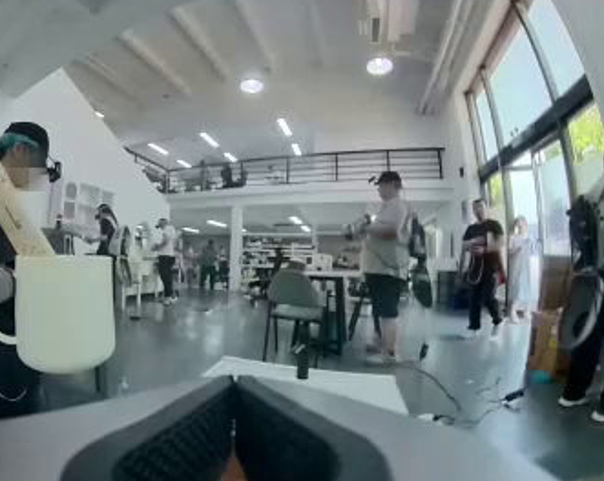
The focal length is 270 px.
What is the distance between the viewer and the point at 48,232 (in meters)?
1.78

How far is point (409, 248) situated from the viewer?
2508 mm

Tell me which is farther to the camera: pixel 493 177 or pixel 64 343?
pixel 493 177

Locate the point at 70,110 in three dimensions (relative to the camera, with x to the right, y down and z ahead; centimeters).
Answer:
(-318.0, -190.5, 279.5)

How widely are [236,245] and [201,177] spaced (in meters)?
2.24

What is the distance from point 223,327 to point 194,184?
5.72 meters

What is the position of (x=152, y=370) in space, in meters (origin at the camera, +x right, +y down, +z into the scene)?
(-1.072, 0.984, 1.714)

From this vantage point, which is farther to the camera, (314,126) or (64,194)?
(314,126)

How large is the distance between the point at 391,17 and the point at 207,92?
5.50 m

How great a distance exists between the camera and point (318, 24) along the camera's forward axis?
518.3 cm

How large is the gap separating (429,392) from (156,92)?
908.7 cm

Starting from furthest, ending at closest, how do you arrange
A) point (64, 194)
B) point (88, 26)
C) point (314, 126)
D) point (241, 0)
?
point (314, 126) → point (241, 0) → point (64, 194) → point (88, 26)

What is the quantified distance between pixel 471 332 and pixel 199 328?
3489mm

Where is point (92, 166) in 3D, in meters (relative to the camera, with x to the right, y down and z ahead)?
(-3.036, -1.124, 3.221)

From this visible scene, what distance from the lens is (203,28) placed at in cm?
524.1

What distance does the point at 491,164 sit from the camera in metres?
4.73

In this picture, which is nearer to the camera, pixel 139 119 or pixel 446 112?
pixel 446 112

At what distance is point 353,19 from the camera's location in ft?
16.60

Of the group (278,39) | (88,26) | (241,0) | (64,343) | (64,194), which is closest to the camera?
(64,343)

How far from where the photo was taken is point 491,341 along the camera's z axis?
2941mm

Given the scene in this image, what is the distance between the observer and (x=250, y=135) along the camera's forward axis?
8170 millimetres

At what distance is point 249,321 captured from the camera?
3624mm

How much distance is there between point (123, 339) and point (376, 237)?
8.607 ft
